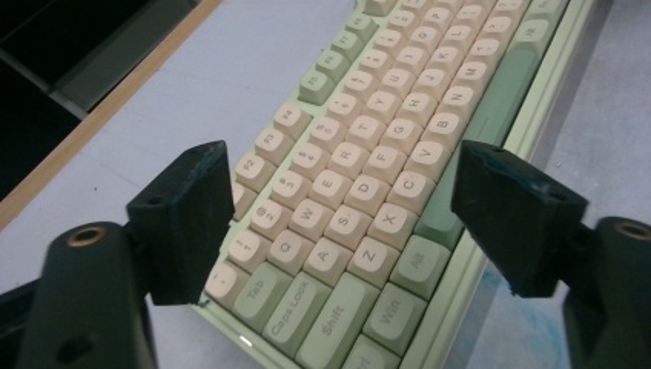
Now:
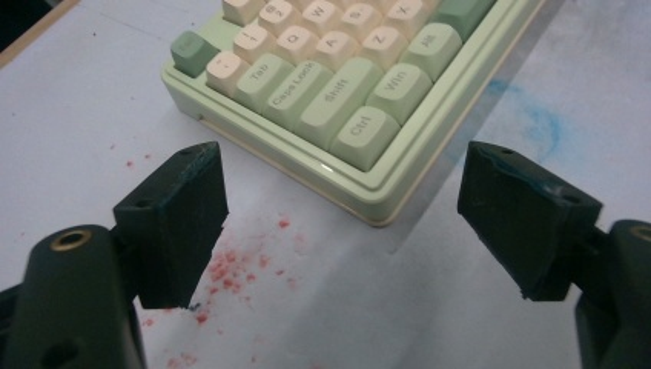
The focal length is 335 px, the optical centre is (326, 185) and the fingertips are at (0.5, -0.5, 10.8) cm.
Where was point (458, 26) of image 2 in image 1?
[445, 242]
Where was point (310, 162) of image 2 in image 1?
out of view
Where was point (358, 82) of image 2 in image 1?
[355, 309]
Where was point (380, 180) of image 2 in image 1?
out of view
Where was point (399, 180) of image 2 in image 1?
out of view
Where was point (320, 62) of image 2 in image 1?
[314, 276]
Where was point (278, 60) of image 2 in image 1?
[274, 272]
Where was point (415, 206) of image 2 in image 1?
out of view
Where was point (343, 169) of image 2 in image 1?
out of view
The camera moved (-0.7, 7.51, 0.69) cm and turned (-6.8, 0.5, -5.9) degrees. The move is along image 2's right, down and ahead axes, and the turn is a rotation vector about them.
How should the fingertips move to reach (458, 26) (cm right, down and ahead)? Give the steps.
Match in image 1: (445, 242)
Lens distortion: small
Without the rotation = (445, 242) rotated by (6.8, -0.5, 5.9) degrees = (436, 213)
Shift in y = 213 - 26 = 187 px
Pixels from centre = 213 - 185 = 28 px
Depth = (focal length × move down - pixels from centre × move ahead) / shift = (335 × 7.51 - 28 × 0.69) / 187 = (2515.85 - 19.32) / 187 = 2496.53 / 187 = 13.4 cm
Right of the camera = (x - centre x) × depth / focal length = (458 - 326) × 13.4 / 335 = 5.3 cm
Down from the camera = (y - centre y) × depth / focal length = (26 - 185) × 13.4 / 335 = -6.4 cm
From the fingertips = (right, down, depth) - fingertips = (5.3, -6.4, 13.4) - (0.5, -0.5, 10.8) = (4.8, -5.9, 2.6) cm
Between the fingers? no
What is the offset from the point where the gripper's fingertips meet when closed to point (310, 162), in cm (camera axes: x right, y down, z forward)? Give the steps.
Match in image 1: out of view, so can't triangulate
Depth by eye ≈ 12.9 cm
Right of the camera = (x - centre x) × depth / focal length = (310 - 326) × 12.9 / 335 = -0.6 cm
Down from the camera = (y - centre y) × depth / focal length = (162 - 185) × 12.9 / 335 = -0.9 cm
From the fingertips = (right, down, depth) - fingertips = (-0.6, -0.9, 12.9) - (0.5, -0.5, 10.8) = (-1.1, -0.4, 2.1) cm
Between the fingers? no
